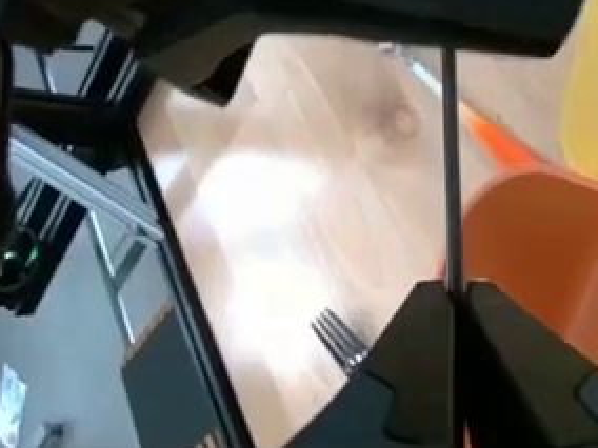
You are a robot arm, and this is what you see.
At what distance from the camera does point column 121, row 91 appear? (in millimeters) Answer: about 569 mm
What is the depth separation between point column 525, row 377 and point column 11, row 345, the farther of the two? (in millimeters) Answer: about 2476 mm
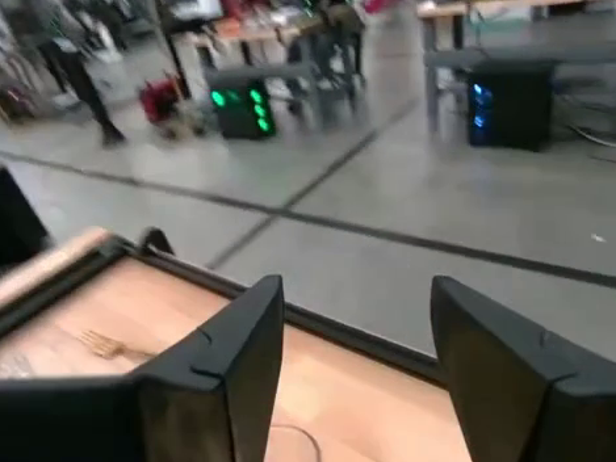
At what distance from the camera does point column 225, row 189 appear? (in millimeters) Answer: about 3022 mm
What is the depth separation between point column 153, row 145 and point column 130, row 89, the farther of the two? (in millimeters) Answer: about 875 mm
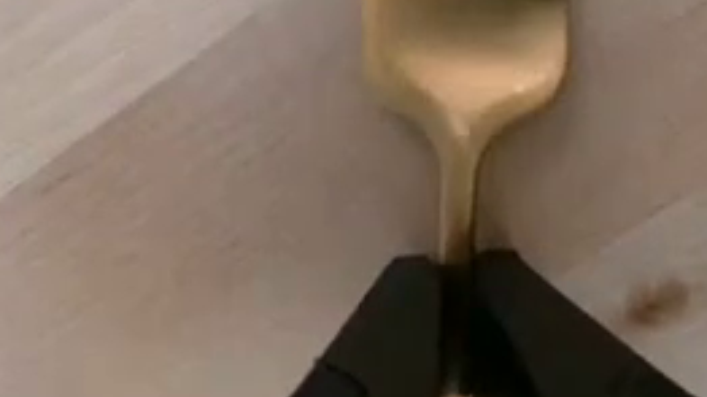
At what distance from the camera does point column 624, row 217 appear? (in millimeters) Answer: about 101 mm
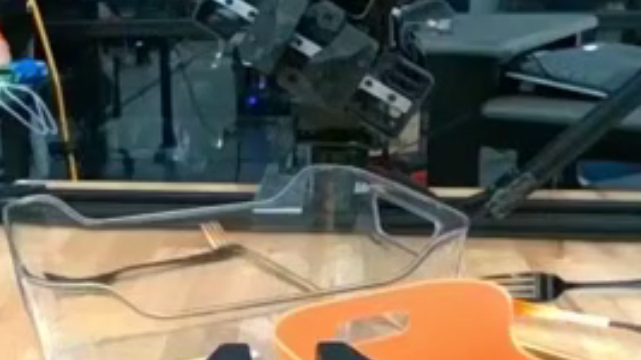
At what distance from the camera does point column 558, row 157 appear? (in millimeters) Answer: about 762 mm
